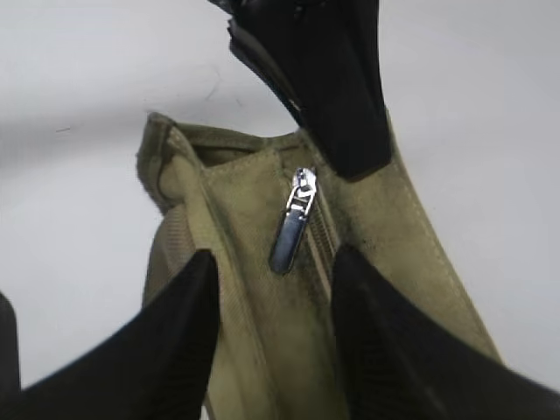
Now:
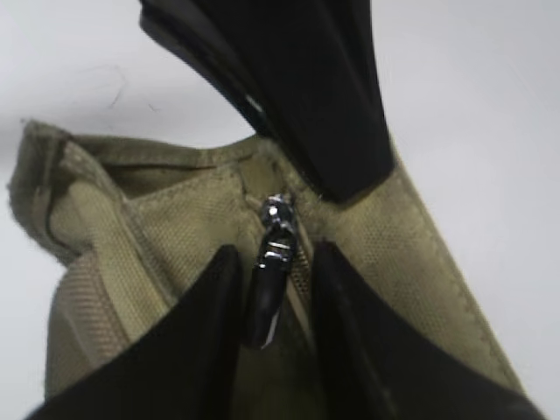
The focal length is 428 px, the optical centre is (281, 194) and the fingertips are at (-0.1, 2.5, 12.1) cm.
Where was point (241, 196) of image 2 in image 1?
[280, 168]
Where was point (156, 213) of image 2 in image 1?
[222, 178]
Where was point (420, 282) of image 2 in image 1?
[407, 238]
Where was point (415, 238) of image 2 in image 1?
[405, 208]
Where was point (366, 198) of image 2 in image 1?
[369, 176]
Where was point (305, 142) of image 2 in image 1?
[324, 133]
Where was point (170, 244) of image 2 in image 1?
[229, 200]
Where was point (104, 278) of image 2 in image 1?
[189, 221]
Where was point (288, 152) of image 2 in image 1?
[314, 139]
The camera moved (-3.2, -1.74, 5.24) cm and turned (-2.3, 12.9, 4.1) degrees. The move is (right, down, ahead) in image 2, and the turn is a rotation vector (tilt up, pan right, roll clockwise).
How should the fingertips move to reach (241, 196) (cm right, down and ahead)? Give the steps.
In image 1: (280, 168)
Lens distortion: small
Without the rotation = (280, 168) rotated by (2.3, -12.9, -4.1) degrees = (179, 153)
Disparity in x = 179 - 241 = -62 px
Pixels from centre = 179 - 281 = -102 px
Depth = (focal length · move right - pixels from centre · move ahead) / disparity = (428 · (-3.2) - (-102) · 5.24) / (-62) = (-1369.6 - (-534.48)) / (-62) = -835.12 / (-62) = 13.5 cm
Right of the camera = (x - centre x) · depth / focal length = (241 - 281) · 13.5 / 428 = -1.3 cm
Down from the camera = (y - centre y) · depth / focal length = (196 - 194) · 13.5 / 428 = 0.1 cm
From the fingertips = (right, down, depth) - fingertips = (-1.3, 0.1, 13.5) - (-0.1, 2.5, 12.1) = (-1.2, -2.4, 1.4) cm
Would the fingertips close on that exact spot? no
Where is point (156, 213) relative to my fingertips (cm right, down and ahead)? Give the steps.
In image 1: (222, 178)
Lens distortion: small
Without the rotation = (222, 178) rotated by (2.3, -12.9, -4.1) degrees = (117, 167)
Disparity in y = 167 - 213 = -46 px
Pixels from centre = 167 - 194 = -27 px
Depth = (focal length · move down - pixels from centre · move ahead) / disparity = (428 · (-1.74) - (-27) · 5.24) / (-46) = (-744.72 - (-141.48)) / (-46) = -603.24 / (-46) = 13.1 cm
Right of the camera = (x - centre x) · depth / focal length = (156 - 281) · 13.1 / 428 = -3.8 cm
Down from the camera = (y - centre y) · depth / focal length = (213 - 194) · 13.1 / 428 = 0.6 cm
From the fingertips = (right, down, depth) - fingertips = (-3.8, 0.6, 13.1) - (-0.1, 2.5, 12.1) = (-3.7, -1.9, 1.0) cm
Would the fingertips close on that exact spot? no
